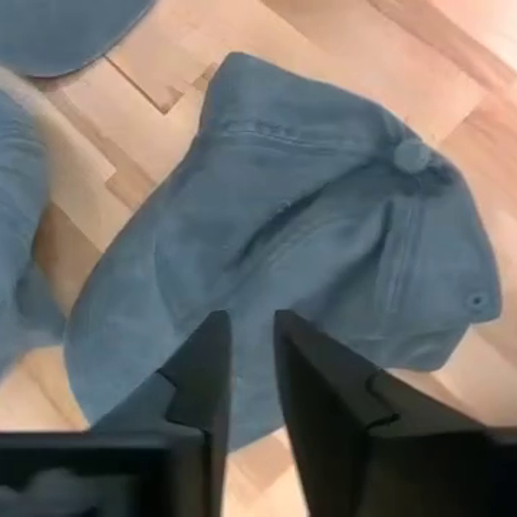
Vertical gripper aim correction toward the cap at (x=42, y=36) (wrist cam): Up.
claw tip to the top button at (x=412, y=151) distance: 18.6 cm.
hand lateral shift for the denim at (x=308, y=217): 3.9 cm right.
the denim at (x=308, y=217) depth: 26.4 cm.
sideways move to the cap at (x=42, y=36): 12.9 cm left.
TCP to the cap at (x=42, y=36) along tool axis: 24.6 cm.
